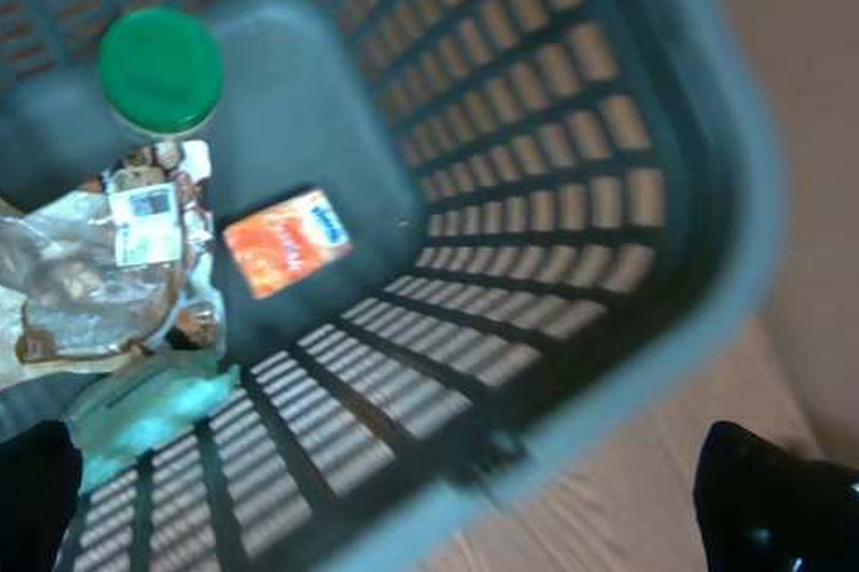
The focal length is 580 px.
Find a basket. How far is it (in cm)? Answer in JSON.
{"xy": [492, 81], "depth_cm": 31.5}
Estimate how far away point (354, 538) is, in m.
0.18
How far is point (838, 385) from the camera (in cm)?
55.7
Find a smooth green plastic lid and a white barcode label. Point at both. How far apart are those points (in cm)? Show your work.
Smooth green plastic lid: at (163, 70), depth ≈ 31.7 cm
White barcode label: at (141, 206), depth ≈ 34.6 cm
Gap across the image ≈ 7.6 cm
Depth gap = 34.6 − 31.7 = 2.9 cm
Total distance = √(gap across the image² + depth gap²) = √(7.6² + 2.9²) = 8.1 cm
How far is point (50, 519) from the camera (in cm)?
8.9
